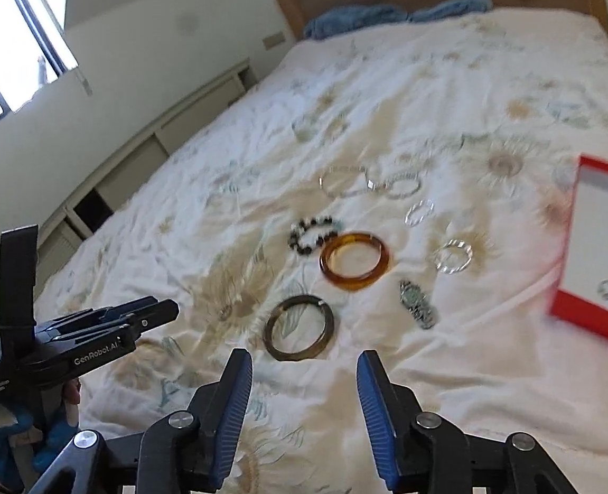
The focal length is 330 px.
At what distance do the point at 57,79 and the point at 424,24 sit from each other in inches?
64.98

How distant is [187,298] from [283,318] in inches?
5.23

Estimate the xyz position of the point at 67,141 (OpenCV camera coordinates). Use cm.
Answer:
(-108.1, -51.2, 115.8)

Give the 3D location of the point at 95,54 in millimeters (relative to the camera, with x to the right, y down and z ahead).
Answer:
(-1033, -996, 1172)

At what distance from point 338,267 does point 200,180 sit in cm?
49.6

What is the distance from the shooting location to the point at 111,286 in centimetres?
54.3

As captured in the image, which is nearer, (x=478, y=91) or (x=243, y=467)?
(x=243, y=467)

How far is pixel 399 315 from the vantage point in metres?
0.290

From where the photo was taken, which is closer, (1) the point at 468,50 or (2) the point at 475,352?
(2) the point at 475,352

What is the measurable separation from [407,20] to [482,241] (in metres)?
1.387

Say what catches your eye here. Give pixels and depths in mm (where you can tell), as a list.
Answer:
- dark bangle (298, 327)
- amber bangle (355, 260)
- black bead bracelet (311, 234)
- watch (418, 308): 287 mm

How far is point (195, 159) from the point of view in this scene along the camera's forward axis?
2.995ft

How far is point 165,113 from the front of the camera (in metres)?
1.611

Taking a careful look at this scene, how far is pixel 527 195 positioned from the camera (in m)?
0.315

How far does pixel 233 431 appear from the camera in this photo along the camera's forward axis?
80 mm

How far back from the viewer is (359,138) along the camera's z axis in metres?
0.524

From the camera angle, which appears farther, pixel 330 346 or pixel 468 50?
pixel 468 50

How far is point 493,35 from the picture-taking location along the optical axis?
2.782 ft
